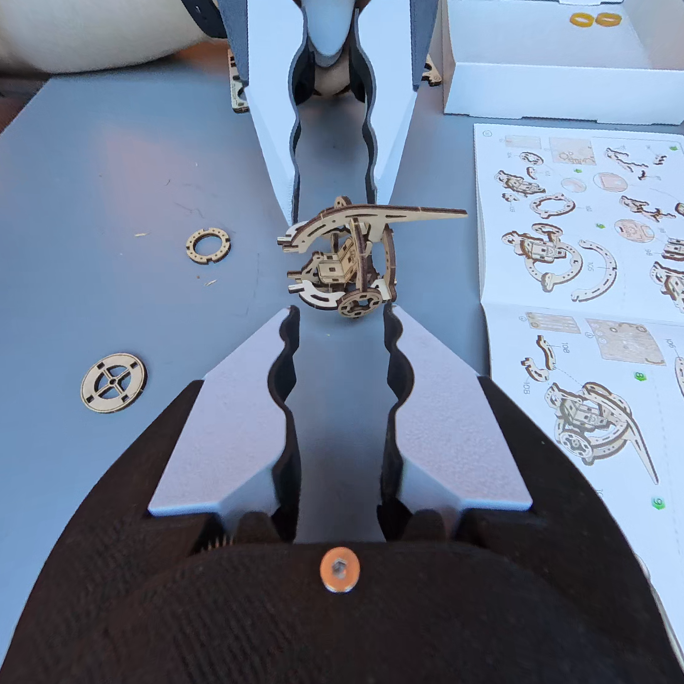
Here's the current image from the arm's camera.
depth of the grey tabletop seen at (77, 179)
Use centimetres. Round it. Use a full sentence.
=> The z-distance from the camera to the grey tabletop seen at (77, 179) is 23 centimetres.
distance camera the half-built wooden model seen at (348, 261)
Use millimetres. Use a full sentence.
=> Along the camera's viewing axis, the half-built wooden model seen at (348, 261) is 157 millimetres out.
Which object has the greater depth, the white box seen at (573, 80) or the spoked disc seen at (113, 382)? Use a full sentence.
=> Looking at the white box seen at (573, 80) and the spoked disc seen at (113, 382), the one further back is the white box.
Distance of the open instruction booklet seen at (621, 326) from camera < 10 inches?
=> yes
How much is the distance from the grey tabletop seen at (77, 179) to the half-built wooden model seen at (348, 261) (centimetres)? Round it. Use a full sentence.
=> As the crow flies, the grey tabletop seen at (77, 179) to the half-built wooden model seen at (348, 261) is 21 centimetres.
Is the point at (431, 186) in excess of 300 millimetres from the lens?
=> no
